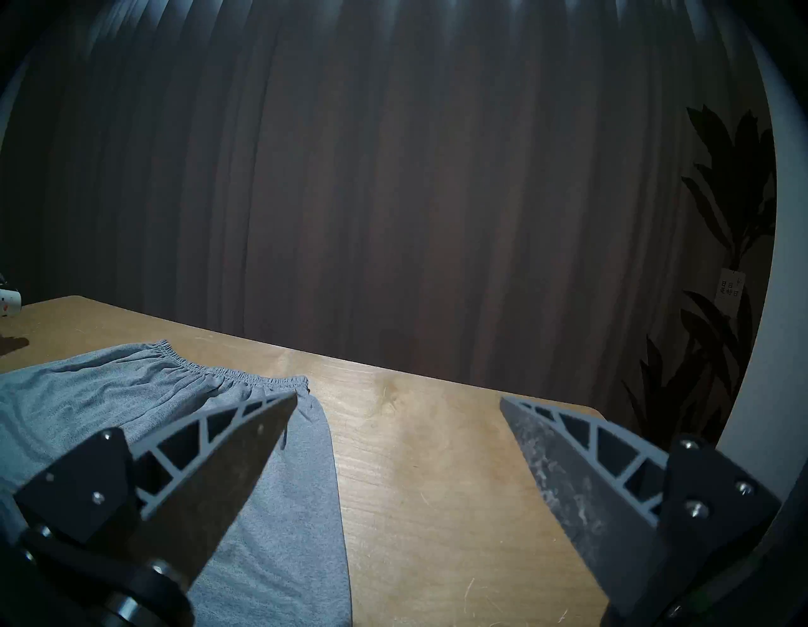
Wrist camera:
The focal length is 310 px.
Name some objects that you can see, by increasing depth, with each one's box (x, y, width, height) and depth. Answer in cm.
gray fabric shorts: [0, 341, 351, 286], 18.1 cm
dark gray curtain: [0, 0, 769, 422], 101.2 cm

